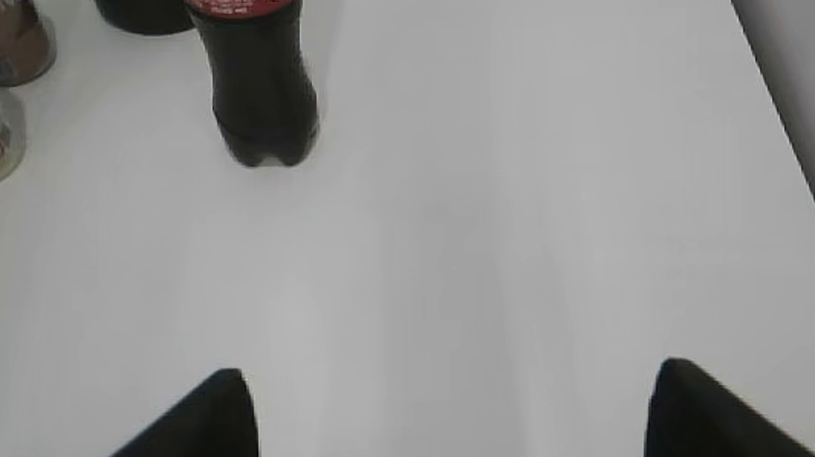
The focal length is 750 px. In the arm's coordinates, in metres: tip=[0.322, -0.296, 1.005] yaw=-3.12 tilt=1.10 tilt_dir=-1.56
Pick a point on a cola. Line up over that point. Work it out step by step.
Cola: pixel (256, 37)
Where the gripper would land: below the picture
Gap right in the picture ≈ -0.095 m
Gap up in the picture ≈ 0.277 m
Picture right, in the arm's axes = (cos(yaw), sin(yaw)) = (cos(-3.12), sin(-3.12)) = (-1.000, -0.022)
Picture up, in the arm's axes = (-sin(yaw), cos(yaw)) = (0.022, -1.000)
Move = gap right × picture right + gap up × picture up = -0.095 × (-1.000, -0.022) + 0.277 × (0.022, -1.000) = (0.101, -0.275) m
New position = tip + move = (0.322, -0.296) + (0.101, -0.275) = (0.423, -0.571) m
Distance to move = √(0.101² + (-0.275)²) = 0.293 m
Lined up before moving (within 0.02 m)? 0.293 ≥ 0.02, so no
